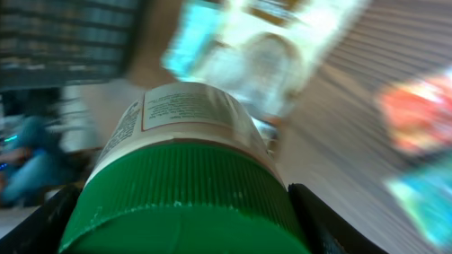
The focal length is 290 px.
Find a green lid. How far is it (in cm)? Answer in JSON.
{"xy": [183, 198], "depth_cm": 6.3}
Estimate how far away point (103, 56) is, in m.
0.58
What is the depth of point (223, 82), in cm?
35.6
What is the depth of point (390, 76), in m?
0.26
